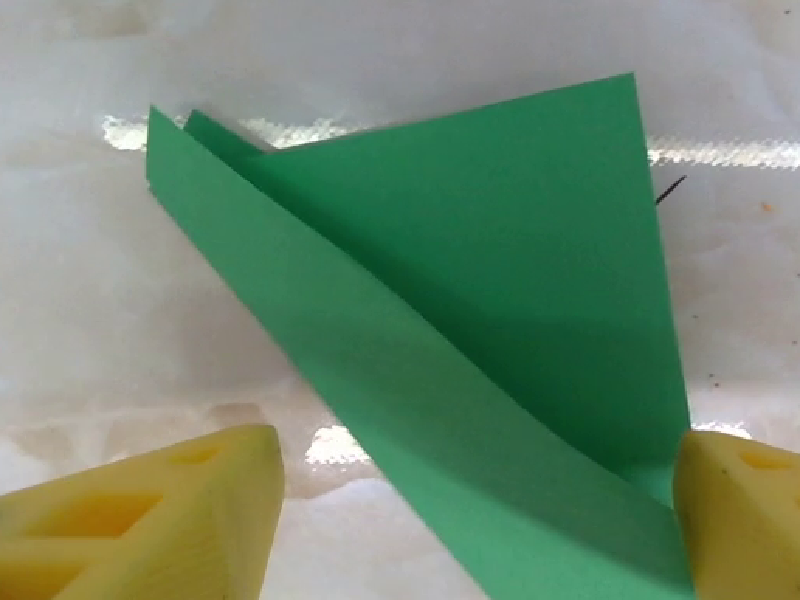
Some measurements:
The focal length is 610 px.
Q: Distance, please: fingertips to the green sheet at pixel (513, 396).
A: About 1.3 cm
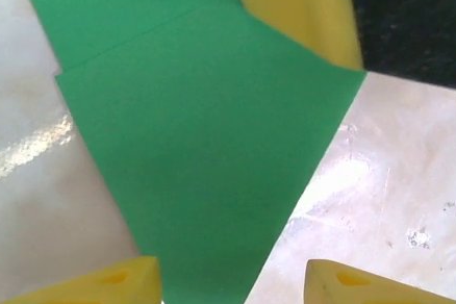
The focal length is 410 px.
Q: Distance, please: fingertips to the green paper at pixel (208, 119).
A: About 4.2 cm
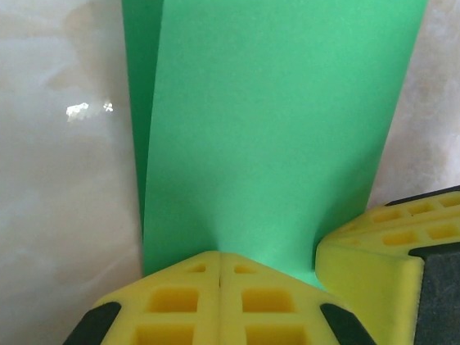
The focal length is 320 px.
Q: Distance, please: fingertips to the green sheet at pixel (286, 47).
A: About 6.3 cm
